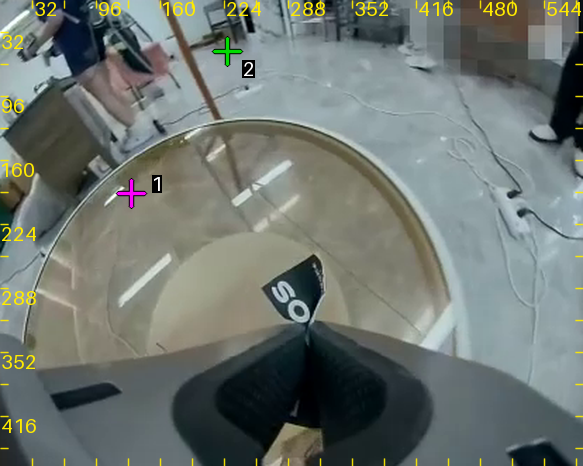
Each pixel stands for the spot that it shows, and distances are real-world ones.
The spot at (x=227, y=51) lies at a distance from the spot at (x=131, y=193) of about 384.9 centimeters.
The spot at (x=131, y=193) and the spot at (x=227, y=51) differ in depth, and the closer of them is the spot at (x=131, y=193).
